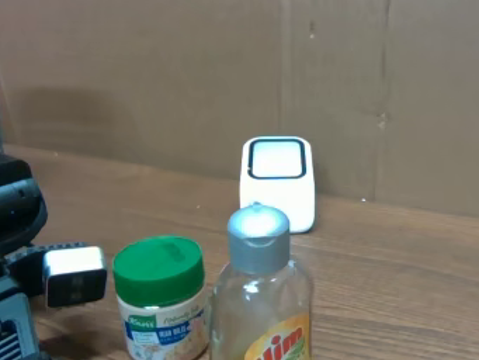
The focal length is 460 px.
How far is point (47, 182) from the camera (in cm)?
72.5
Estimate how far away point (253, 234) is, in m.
0.217
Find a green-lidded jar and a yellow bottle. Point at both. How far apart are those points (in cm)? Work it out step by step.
Green-lidded jar: pixel (158, 265), depth ~ 33.4 cm
Yellow bottle: pixel (260, 303), depth ~ 22.8 cm
Difference in the image plane ~ 8.6 cm
Depth difference = 33.4 - 22.8 = 10.6 cm
Straight-line distance = sqrt(difference in the image plane**2 + depth difference**2) = sqrt(8.6**2 + 10.6**2) = 13.6 cm
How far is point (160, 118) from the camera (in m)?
0.761
